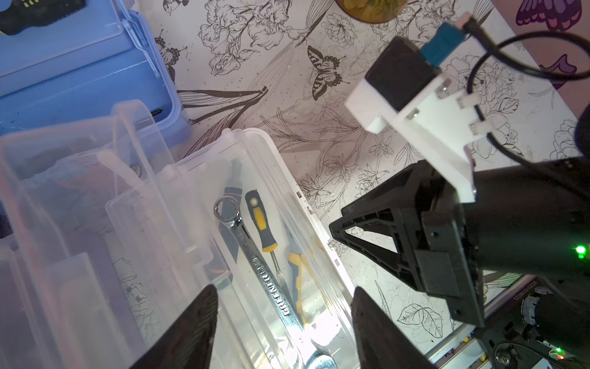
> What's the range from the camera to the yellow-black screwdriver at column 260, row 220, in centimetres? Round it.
Around 27 cm
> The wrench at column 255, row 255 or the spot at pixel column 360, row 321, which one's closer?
The spot at pixel column 360, row 321
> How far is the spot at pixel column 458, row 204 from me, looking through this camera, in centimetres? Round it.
Around 12 cm
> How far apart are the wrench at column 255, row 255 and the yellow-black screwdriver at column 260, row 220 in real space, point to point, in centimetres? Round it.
Around 4 cm
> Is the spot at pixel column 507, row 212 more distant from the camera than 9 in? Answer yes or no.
No
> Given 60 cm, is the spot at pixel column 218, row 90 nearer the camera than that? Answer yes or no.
Yes
